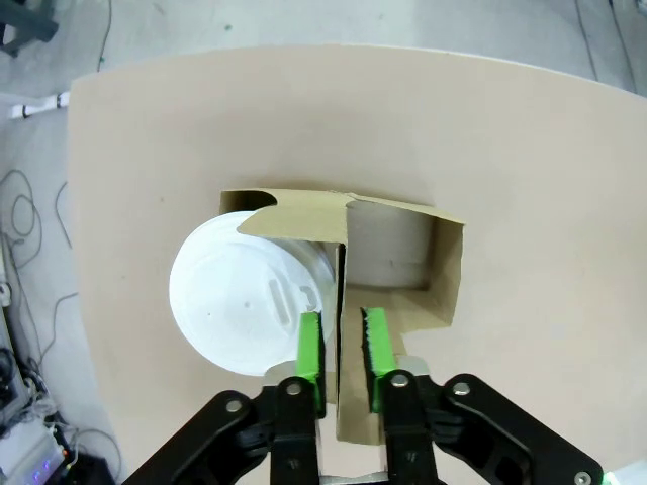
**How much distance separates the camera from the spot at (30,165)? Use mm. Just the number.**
1218

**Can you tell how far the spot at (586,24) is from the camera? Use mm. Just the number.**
1044

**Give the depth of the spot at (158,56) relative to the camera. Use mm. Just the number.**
1187

